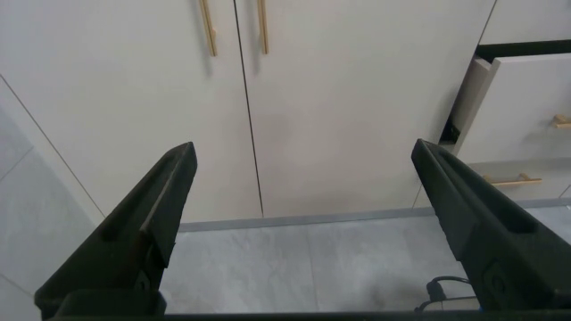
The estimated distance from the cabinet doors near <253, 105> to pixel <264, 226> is 16.6in.
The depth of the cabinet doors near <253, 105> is 22.0in.
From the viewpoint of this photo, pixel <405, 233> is 32.9in away.
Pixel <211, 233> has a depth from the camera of 33.7in.
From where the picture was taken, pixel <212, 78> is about 20.3in away.
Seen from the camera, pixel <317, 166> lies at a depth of 26.8in.
